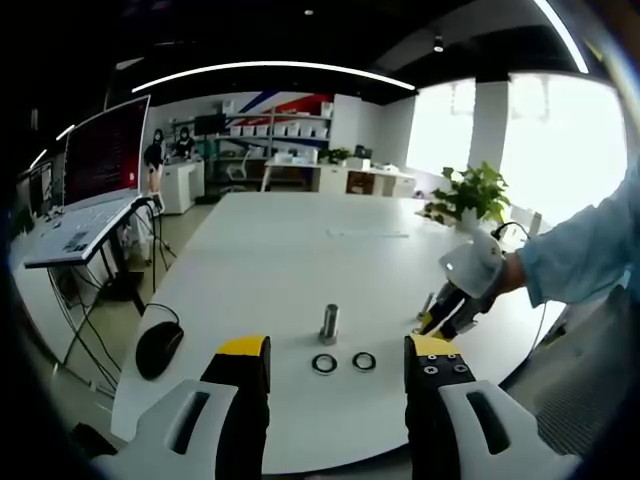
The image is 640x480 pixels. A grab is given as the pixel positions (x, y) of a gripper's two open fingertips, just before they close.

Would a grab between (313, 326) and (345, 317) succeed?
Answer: Yes

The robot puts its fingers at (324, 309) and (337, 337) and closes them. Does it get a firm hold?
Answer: Yes

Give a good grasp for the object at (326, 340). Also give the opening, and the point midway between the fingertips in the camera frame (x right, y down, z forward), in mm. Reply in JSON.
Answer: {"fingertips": [[317, 325], [341, 319]], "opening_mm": 38, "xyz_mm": [-6, 114, 292]}

